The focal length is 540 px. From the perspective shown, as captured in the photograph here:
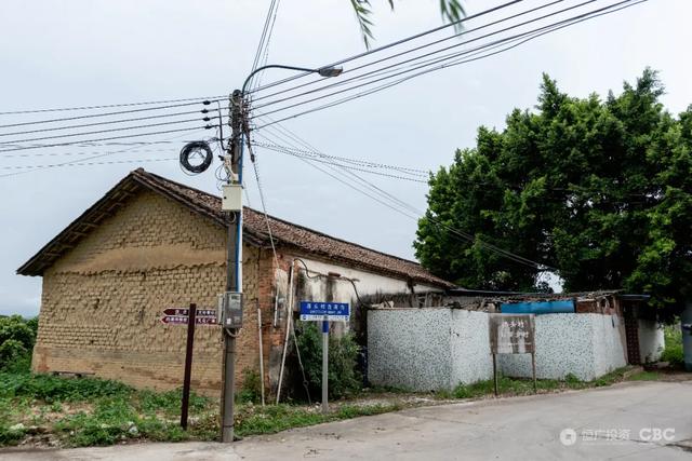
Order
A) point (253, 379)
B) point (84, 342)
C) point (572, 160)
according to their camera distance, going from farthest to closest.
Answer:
point (572, 160) > point (84, 342) > point (253, 379)

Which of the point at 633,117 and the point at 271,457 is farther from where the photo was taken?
the point at 633,117

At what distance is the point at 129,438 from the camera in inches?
321

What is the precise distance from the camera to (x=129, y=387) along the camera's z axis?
1346 cm

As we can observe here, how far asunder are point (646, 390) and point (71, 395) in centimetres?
1415

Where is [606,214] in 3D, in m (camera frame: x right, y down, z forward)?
(9.48, -0.59, 19.62)

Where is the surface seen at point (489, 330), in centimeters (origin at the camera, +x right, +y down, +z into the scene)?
(388, 272, 1458)

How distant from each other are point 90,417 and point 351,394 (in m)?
6.15

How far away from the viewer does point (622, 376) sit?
1714 cm

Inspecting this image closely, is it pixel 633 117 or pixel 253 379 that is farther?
pixel 633 117

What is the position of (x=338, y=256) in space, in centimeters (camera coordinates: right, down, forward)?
(-19, 69, 1425)

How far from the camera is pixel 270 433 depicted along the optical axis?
888 cm

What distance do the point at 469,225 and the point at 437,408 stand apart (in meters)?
13.2

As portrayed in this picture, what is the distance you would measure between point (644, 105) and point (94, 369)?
2053cm

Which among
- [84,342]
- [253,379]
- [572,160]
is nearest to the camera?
[253,379]

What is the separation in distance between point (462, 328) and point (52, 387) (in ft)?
32.8

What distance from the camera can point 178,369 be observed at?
13.0m

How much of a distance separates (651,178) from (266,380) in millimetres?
15344

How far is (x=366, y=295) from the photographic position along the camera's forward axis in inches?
613

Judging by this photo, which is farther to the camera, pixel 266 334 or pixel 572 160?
pixel 572 160

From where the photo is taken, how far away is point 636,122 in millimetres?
19984

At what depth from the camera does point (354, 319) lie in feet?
49.0

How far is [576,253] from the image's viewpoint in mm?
19734
